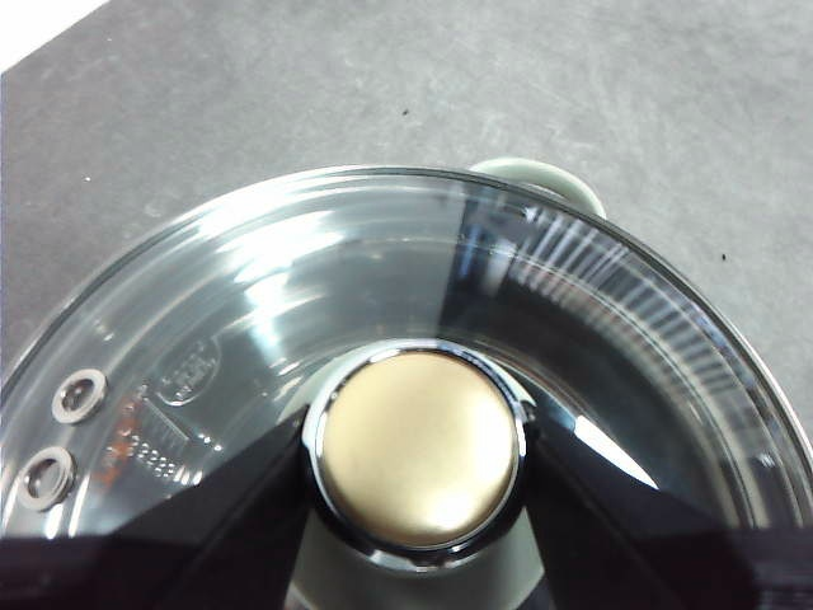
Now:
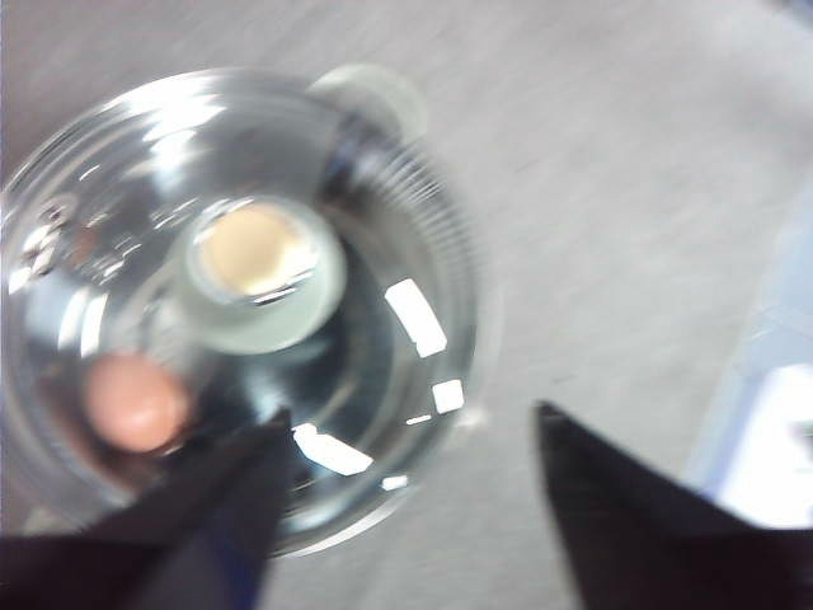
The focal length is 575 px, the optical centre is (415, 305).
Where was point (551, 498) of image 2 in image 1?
on the gripper
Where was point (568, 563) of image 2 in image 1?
on the gripper
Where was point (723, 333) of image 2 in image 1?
out of view
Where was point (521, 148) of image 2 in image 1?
[718, 229]
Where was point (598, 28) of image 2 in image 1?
[776, 78]
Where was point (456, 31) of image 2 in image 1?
[601, 108]
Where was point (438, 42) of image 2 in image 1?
[582, 123]
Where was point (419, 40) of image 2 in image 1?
[558, 124]
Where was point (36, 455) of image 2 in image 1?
out of view
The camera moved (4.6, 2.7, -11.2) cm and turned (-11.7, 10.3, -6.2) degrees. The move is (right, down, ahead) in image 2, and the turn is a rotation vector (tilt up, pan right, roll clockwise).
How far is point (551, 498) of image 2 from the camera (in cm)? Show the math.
Match in image 1: it moves with the camera, so can't triangulate
Estimated depth ≈ 11.7 cm
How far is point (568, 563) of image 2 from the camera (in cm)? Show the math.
Match in image 1: it moves with the camera, so can't triangulate
Estimated depth ≈ 11.1 cm
